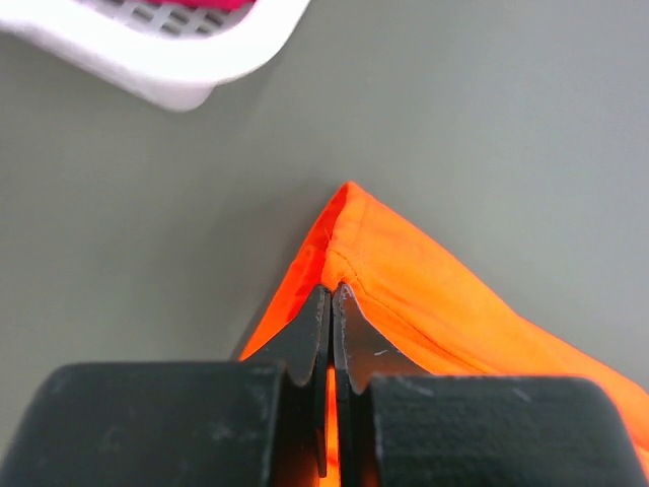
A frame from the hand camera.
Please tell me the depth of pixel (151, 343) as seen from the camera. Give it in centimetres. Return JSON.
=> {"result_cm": 19.2}
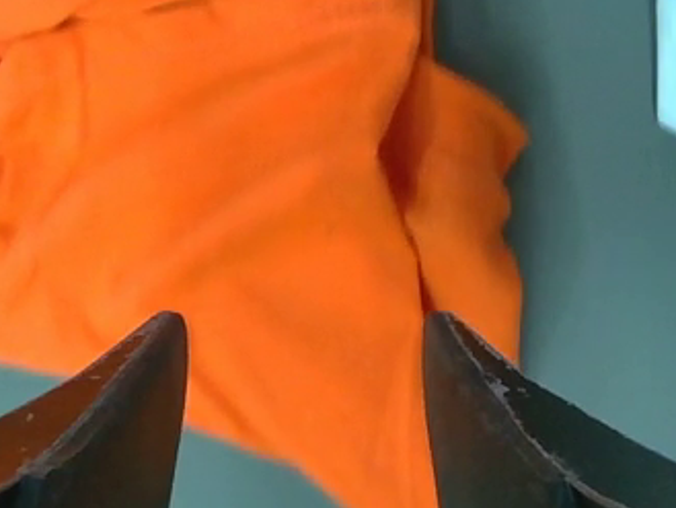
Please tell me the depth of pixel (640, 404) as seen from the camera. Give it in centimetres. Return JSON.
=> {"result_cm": 22.3}
